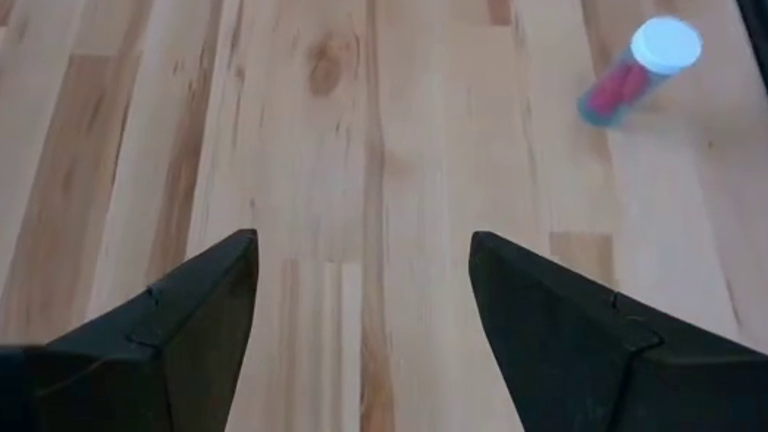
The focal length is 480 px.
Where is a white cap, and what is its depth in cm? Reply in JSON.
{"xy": [665, 41], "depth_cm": 20.8}
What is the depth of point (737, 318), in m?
0.224
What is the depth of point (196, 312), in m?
0.067
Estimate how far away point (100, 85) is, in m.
0.275
